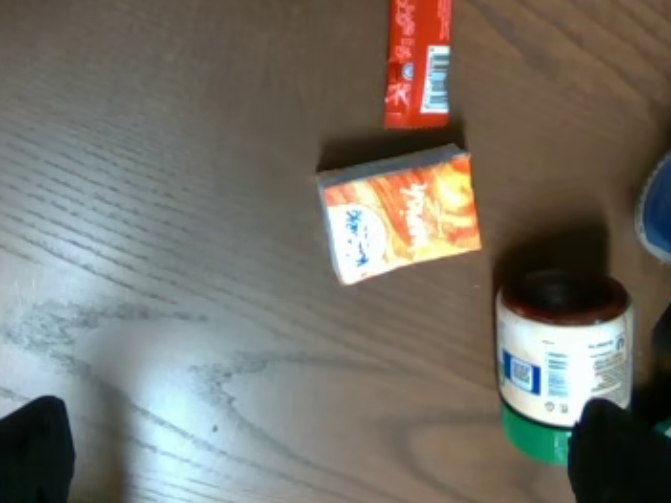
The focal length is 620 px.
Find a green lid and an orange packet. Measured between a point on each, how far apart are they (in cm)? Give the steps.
Green lid: at (543, 440), depth ≈ 31.8 cm
Orange packet: at (398, 205), depth ≈ 29.4 cm
Offset across the image ≈ 14.4 cm
Depth offset = 31.8 - 29.4 = 2.4 cm
Straight-line distance = √(offset across the image² + depth offset²) = √(14.4² + 2.4²) = 14.6 cm
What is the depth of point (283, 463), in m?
0.361
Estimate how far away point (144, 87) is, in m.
0.290
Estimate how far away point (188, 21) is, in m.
0.285
